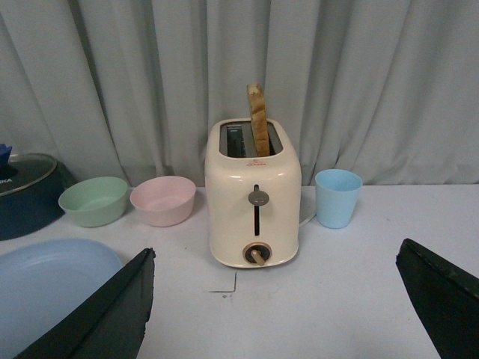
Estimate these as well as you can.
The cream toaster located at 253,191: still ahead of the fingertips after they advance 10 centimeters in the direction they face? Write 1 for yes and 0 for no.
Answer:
1
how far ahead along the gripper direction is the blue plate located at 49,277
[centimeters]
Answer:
Approx. 21.5 centimeters
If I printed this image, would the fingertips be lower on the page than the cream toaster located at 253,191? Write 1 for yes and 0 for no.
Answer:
1
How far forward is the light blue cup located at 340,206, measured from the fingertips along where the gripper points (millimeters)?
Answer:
Approx. 320 millimeters
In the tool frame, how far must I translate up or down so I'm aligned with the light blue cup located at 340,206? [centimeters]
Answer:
20.1 centimeters down
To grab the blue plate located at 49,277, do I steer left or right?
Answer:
Left
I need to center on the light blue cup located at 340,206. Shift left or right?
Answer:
Right
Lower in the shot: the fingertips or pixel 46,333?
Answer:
Pixel 46,333
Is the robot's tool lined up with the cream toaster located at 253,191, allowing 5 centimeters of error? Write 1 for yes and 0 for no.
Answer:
0
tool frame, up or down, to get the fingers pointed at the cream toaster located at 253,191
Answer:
Down
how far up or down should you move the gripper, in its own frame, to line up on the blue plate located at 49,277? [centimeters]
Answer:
25.2 centimeters down
